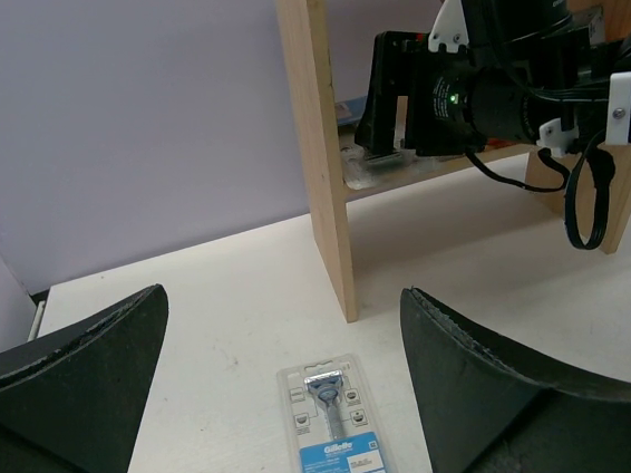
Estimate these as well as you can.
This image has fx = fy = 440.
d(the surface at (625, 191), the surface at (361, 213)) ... 38.3 cm
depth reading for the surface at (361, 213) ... 78.5 cm
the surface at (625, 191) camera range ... 57.9 cm
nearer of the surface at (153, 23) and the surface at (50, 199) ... the surface at (153, 23)
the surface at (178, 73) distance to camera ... 61.2 cm
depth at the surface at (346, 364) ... 54.1 cm
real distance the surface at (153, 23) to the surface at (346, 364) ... 50.4 cm
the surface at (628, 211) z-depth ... 59.4 cm
